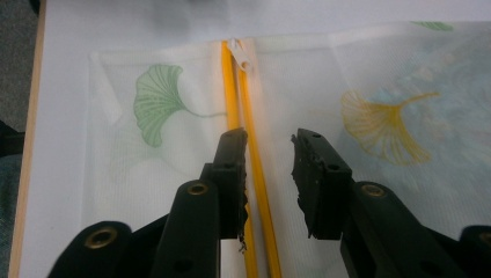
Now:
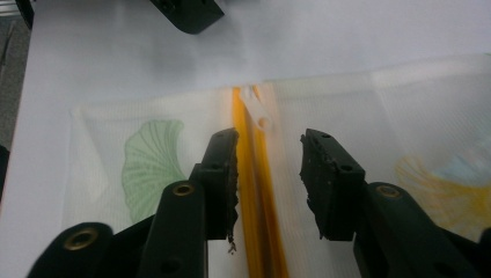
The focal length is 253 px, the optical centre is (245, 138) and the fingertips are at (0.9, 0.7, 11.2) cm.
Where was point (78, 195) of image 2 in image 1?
[97, 121]
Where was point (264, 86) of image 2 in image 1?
[246, 40]
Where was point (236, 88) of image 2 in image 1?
[224, 41]
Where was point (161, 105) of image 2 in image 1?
[164, 54]
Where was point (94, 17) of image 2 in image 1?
out of view
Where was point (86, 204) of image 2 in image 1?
[104, 125]
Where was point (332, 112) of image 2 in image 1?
[298, 62]
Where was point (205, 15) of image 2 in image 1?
out of view
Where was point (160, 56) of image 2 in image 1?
[160, 14]
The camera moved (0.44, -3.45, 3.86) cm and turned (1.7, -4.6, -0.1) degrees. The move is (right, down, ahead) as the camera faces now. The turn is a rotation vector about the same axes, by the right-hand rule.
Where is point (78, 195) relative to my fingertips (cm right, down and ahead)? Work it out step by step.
Match in image 1: (97, 121)
Lens distortion: small
With the camera's turn undone = (97, 121) rotated by (-1.7, 4.6, 0.1) degrees = (123, 129)
Shift in y = 129 - 195 = -66 px
Pixels from centre = 129 - 138 = -9 px
Depth = (focal length * move down - pixels from centre * move ahead) / shift = (253 * (-3.45) - (-9) * 3.86) / (-66) = (-872.85 - (-34.74)) / (-66) = -838.11 / (-66) = 12.7 cm
Right of the camera = (x - centre x) * depth / focal length = (78 - 245) * 12.7 / 253 = -8.4 cm
Down from the camera = (y - centre y) * depth / focal length = (195 - 138) * 12.7 / 253 = 2.9 cm
Offset = (right, down, depth) - fingertips = (-8.4, 2.9, 12.7) - (0.9, 0.7, 11.2) = (-9.3, 2.2, 1.5) cm
Would closing now pinch that exact spot? no
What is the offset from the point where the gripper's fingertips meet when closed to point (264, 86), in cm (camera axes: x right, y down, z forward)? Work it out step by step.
Match in image 1: (246, 40)
Lens distortion: small
With the camera's turn undone = (246, 40) rotated by (-1.7, 4.6, 0.1) degrees = (266, 48)
Shift in y = 48 - 86 = -38 px
Pixels from centre = 48 - 138 = -90 px
Depth = (focal length * move down - pixels from centre * move ahead) / shift = (253 * (-3.45) - (-90) * 3.86) / (-38) = (-872.85 - (-347.4)) / (-38) = -525.45 / (-38) = 13.8 cm
Right of the camera = (x - centre x) * depth / focal length = (264 - 245) * 13.8 / 253 = 1.0 cm
Down from the camera = (y - centre y) * depth / focal length = (86 - 138) * 13.8 / 253 = -2.8 cm
Offset = (right, down, depth) - fingertips = (1.0, -2.8, 13.8) - (0.9, 0.7, 11.2) = (0.1, -3.5, 2.6) cm
Would closing now pinch that exact spot? no
